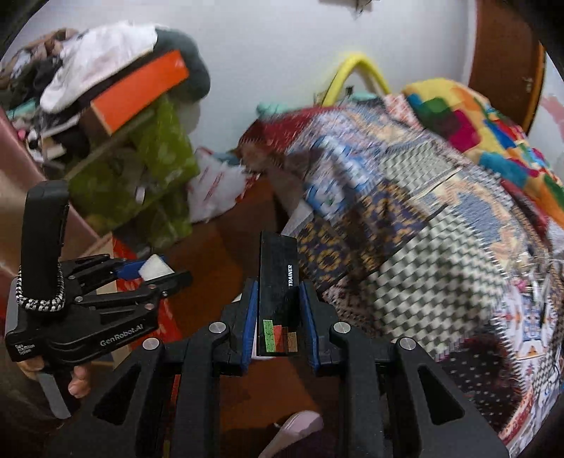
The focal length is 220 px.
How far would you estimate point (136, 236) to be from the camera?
776 mm

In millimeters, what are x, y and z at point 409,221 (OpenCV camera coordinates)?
(213, -18, 297)

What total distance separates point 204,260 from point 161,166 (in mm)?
421

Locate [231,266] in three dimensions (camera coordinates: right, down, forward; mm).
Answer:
(-168, 127, 809)

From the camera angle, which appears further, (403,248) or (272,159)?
(272,159)

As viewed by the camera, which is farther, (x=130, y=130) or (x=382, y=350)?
(x=130, y=130)

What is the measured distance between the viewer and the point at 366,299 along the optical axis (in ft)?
1.08

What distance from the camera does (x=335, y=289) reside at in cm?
39.2

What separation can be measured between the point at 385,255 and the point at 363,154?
0.18 metres

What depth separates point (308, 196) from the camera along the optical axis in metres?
0.37

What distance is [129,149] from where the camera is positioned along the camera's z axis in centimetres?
47.7

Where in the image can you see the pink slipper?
(296, 432)

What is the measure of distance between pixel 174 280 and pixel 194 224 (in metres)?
0.83

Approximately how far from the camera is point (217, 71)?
0.77m

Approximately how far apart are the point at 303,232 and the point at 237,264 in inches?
18.68

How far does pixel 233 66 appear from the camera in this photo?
781 mm

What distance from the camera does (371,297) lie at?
31.5 cm

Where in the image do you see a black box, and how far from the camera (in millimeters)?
[279, 292], 117 millimeters
